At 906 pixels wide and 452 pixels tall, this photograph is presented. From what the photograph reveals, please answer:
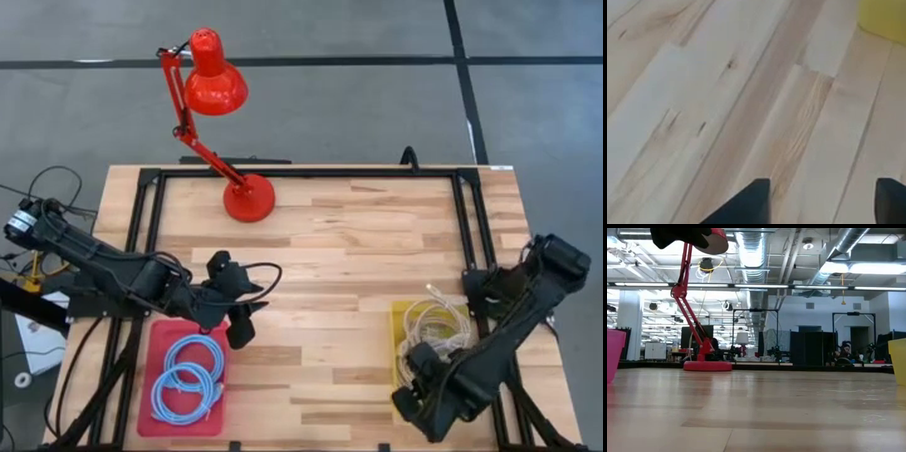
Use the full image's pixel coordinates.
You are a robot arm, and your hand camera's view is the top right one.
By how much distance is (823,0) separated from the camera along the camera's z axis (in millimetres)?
470

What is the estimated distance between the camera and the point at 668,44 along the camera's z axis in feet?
1.407

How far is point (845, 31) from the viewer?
17.45 inches

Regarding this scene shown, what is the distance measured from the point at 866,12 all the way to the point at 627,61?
0.251 meters

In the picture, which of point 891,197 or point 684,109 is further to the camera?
point 684,109

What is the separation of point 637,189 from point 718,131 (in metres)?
0.085

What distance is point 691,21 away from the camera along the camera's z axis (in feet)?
1.465

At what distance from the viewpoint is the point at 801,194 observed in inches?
13.34

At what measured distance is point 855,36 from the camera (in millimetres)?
440

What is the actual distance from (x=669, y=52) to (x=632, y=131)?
0.096 metres

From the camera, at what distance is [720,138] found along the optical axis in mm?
368

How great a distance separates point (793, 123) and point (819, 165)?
0.049 m

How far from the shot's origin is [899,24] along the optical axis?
1.361ft

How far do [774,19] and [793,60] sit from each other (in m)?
0.062

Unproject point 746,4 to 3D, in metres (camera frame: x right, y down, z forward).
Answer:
(-0.010, -0.121, 0.463)

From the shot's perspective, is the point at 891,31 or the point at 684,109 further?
the point at 891,31

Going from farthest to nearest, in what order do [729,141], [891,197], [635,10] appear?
[635,10] > [729,141] > [891,197]

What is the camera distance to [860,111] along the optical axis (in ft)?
1.265

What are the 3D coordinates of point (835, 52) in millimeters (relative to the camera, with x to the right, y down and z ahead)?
(85, -63, 427)

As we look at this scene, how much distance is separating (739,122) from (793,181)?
75 mm

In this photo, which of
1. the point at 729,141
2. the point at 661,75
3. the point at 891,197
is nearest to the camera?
the point at 891,197

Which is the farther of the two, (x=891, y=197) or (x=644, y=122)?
(x=644, y=122)

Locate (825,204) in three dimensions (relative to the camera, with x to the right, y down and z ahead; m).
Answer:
(0.059, 0.078, 0.334)
